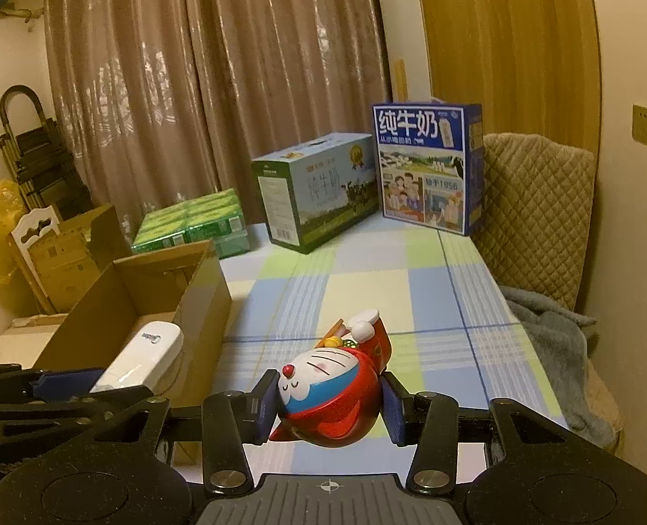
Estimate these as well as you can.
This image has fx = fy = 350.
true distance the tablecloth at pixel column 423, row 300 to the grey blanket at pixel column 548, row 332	0.42 m
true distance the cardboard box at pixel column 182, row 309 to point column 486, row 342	0.40 m
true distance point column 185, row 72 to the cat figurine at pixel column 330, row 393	1.79 m
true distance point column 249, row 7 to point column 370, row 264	1.47 m
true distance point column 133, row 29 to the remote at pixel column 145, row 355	1.95 m
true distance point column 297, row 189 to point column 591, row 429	0.80 m
